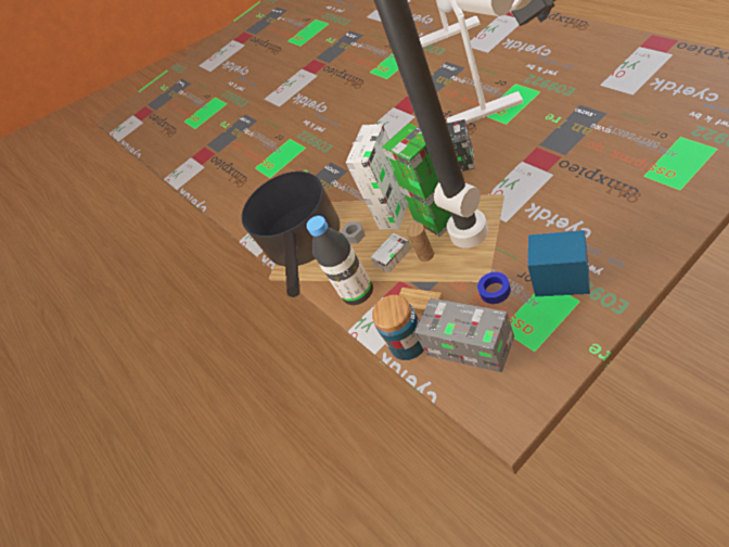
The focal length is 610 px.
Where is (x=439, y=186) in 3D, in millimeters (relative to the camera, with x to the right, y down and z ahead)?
(126, -146, 1013)

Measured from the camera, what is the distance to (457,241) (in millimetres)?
1064

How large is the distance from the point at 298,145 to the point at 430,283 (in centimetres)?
56.6

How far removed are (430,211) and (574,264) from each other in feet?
0.921

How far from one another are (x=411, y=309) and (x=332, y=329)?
3.706ft

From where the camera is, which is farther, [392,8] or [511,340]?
[511,340]

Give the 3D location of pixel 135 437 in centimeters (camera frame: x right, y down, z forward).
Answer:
(-75.1, 54.0, 205.1)

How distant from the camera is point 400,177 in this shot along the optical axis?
104.7 cm

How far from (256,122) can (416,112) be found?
792mm

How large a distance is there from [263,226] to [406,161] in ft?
1.313

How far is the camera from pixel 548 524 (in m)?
1.435

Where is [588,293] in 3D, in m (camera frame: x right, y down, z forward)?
(0.348, 0.031, 0.928)

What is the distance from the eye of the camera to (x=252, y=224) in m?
1.224

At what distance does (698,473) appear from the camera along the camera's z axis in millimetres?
1382

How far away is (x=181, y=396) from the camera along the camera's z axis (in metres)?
2.088

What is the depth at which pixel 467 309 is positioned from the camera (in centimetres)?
90.6

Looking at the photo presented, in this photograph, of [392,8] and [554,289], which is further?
[554,289]

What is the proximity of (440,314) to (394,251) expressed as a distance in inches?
8.36

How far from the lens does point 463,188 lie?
3.237 feet

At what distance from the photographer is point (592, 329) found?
89.2 centimetres
